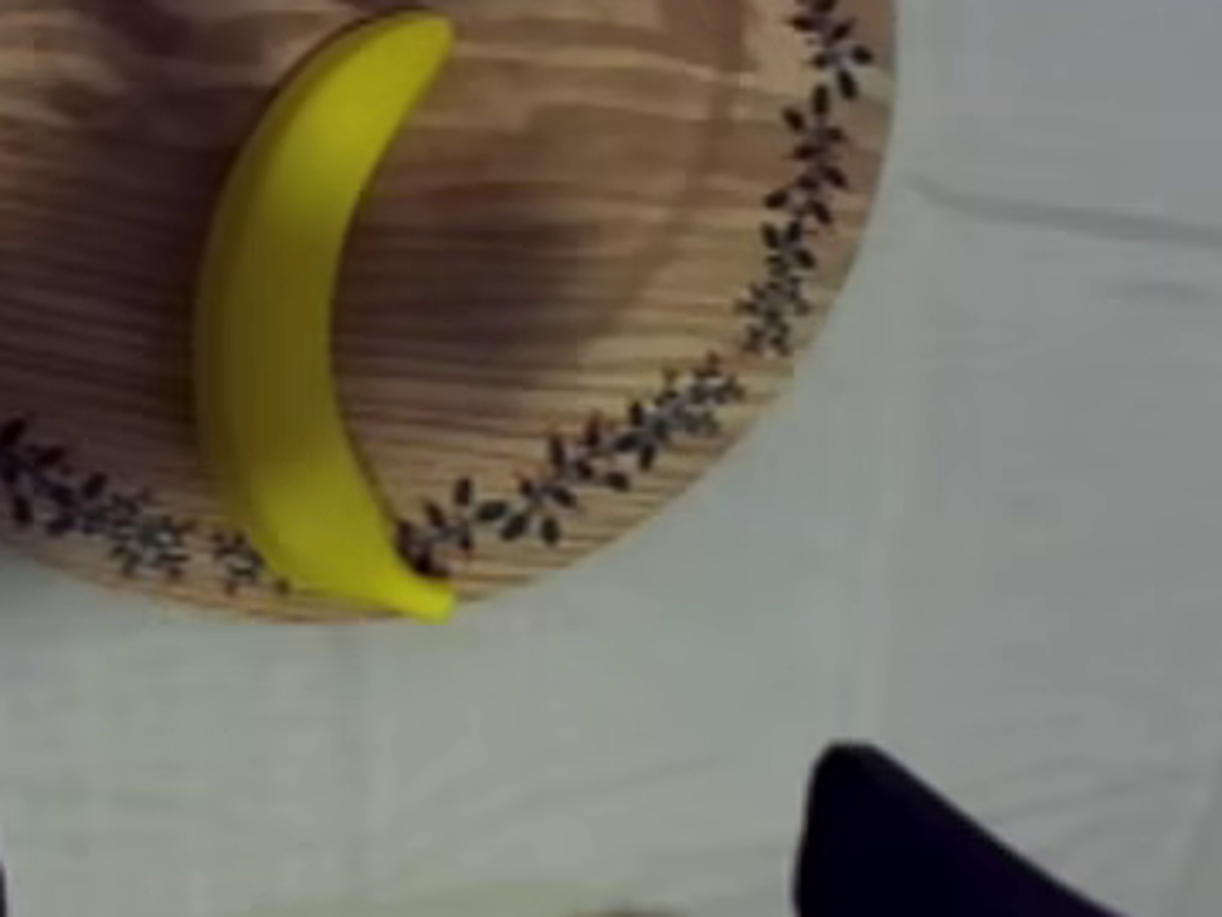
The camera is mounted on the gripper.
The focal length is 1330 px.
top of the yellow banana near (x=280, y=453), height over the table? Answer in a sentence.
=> It reaches 1.5 inches.
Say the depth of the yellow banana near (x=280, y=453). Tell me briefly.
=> Around 11.4 inches.
